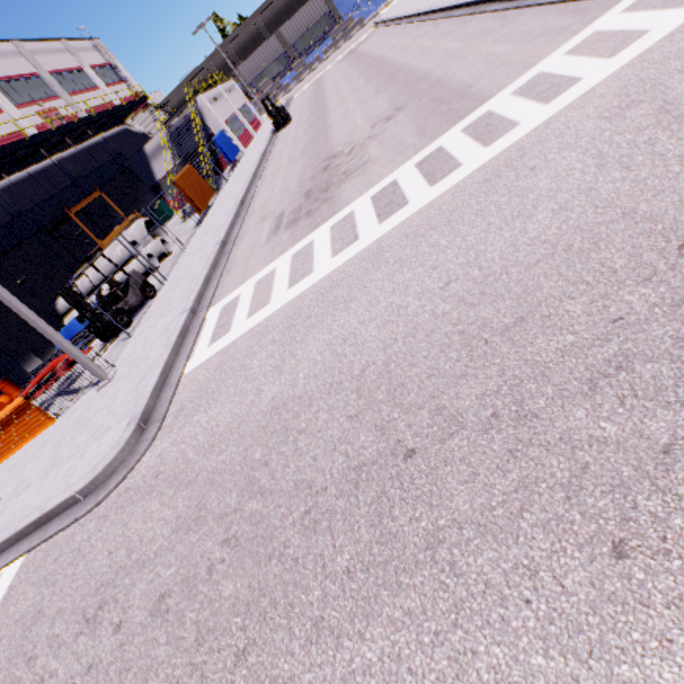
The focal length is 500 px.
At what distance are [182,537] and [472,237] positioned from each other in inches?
199

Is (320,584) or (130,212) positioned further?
(130,212)

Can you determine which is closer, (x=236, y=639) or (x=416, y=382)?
(x=236, y=639)

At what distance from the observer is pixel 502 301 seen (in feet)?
16.7

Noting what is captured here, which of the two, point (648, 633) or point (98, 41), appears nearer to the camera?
point (648, 633)

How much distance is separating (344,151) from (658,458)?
48.2 ft

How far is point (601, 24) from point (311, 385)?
28.1 ft

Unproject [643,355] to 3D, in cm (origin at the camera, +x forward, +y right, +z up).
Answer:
(359, 214, -11)

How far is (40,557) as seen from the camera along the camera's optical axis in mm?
7714

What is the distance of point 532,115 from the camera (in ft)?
27.2

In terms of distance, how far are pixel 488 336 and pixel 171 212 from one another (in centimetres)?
3897

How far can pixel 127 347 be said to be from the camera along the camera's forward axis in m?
13.9

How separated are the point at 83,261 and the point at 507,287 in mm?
29054

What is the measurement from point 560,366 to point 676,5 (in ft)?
23.7

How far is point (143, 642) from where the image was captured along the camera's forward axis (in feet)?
15.2

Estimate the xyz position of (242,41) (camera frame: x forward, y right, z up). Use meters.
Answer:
(81.42, -15.68, 46.70)

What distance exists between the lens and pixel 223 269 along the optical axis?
14.5 metres

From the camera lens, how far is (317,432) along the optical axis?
545 cm

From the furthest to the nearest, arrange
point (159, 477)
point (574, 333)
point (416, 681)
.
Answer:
point (159, 477) > point (574, 333) > point (416, 681)

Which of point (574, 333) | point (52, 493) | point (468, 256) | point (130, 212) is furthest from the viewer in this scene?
point (130, 212)

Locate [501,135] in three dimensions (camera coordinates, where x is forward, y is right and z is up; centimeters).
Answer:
(850, 260, 336)

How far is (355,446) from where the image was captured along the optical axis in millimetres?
4854

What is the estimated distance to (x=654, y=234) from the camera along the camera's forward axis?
4.45 m
